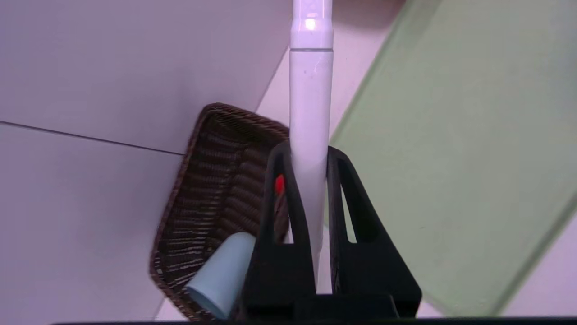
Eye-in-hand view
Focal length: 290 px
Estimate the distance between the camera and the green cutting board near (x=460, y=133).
roughly 13.5 inches
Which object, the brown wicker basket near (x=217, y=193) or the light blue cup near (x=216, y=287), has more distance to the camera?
the brown wicker basket
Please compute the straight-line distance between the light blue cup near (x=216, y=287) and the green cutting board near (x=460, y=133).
roughly 14.1 inches
